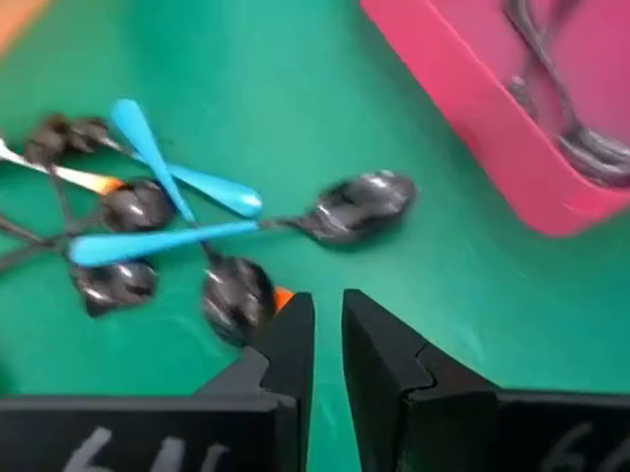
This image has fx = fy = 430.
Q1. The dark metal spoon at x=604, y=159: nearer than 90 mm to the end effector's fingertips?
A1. No

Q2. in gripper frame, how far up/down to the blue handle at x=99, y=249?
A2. 39 mm down

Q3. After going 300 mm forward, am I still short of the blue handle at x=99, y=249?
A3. No

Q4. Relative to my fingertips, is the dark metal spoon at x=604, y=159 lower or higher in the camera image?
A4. Higher

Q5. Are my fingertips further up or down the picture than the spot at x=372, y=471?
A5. Up

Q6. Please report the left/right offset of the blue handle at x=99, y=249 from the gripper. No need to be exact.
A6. 117 mm to the left

